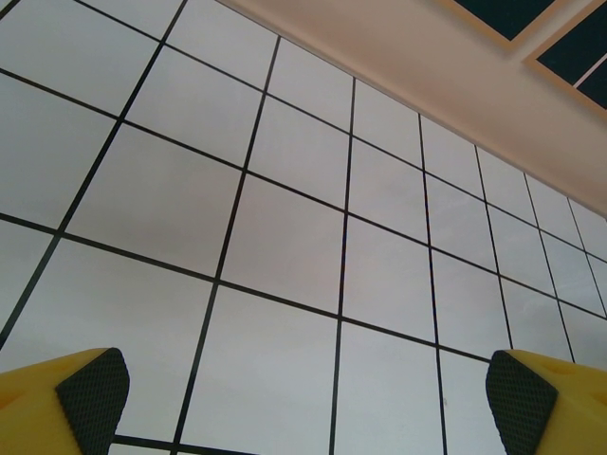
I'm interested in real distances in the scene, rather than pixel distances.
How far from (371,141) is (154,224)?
25.2 centimetres

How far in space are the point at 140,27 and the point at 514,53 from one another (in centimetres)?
41.2

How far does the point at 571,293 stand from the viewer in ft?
1.522

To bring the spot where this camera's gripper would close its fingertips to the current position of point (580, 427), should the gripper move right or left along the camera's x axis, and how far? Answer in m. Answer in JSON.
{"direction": "right", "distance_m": 0.047}

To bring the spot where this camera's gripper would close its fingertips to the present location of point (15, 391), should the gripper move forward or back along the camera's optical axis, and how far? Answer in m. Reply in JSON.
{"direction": "back", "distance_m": 0.022}

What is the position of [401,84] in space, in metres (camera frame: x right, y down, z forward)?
(0.129, -0.187, 0.482)

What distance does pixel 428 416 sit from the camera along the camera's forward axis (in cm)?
28.8

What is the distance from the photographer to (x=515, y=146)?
0.549 metres

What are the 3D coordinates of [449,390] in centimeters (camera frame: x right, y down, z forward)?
(12.2, 13.3, 30.8)

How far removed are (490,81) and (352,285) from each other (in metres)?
0.348

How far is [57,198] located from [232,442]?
0.601 feet

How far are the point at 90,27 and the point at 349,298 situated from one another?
0.304 m

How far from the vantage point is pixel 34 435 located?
0.212ft

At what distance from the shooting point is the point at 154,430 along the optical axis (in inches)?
7.98

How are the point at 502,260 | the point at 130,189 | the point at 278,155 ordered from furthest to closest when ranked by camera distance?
1. the point at 502,260
2. the point at 278,155
3. the point at 130,189

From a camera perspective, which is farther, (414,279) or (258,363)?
(414,279)

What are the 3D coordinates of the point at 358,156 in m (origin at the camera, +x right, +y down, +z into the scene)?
(0.058, -0.075, 0.387)

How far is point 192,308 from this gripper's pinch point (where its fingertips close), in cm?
16.5

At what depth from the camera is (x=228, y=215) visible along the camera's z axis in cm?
28.5

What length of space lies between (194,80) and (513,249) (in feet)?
1.306

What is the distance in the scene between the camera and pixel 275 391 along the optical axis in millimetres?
242

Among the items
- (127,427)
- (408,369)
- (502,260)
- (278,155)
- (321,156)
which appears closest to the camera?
(127,427)

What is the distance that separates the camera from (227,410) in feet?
0.735

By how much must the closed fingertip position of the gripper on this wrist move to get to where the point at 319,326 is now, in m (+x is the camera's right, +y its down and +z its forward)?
(0.011, 0.038, 0.184)

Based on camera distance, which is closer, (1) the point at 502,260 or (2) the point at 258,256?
(2) the point at 258,256

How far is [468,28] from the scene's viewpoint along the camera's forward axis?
42.3 cm

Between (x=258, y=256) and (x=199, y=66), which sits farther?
(x=199, y=66)
